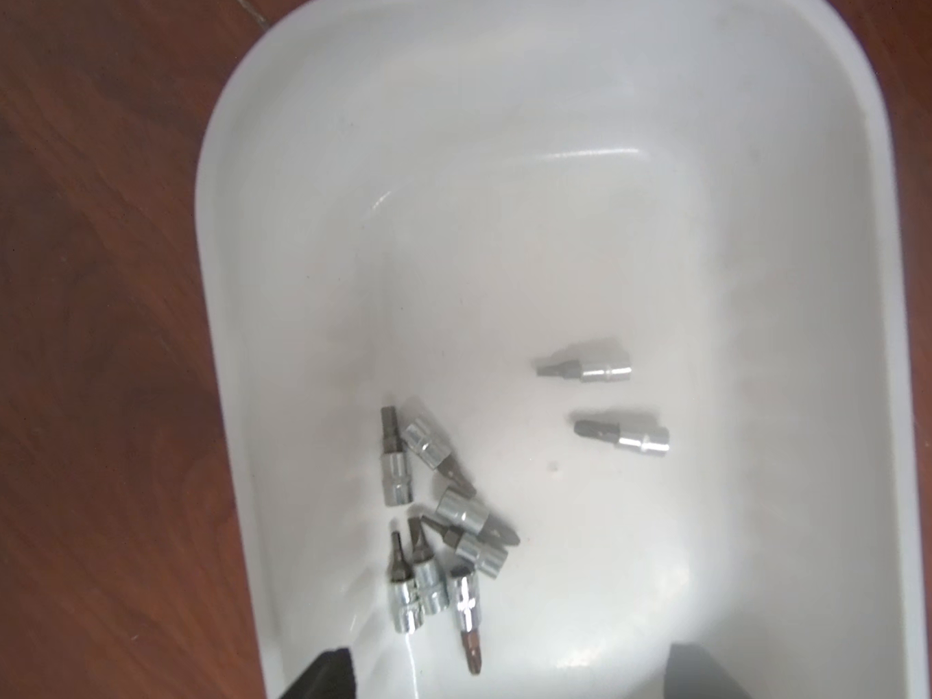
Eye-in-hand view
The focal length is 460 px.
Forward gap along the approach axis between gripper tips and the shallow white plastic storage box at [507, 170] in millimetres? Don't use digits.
One hundred twenty-seven millimetres
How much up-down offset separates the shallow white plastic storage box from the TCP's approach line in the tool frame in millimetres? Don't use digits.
Eighty-one millimetres up
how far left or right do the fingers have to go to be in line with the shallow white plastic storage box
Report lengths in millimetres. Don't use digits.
Three millimetres to the left
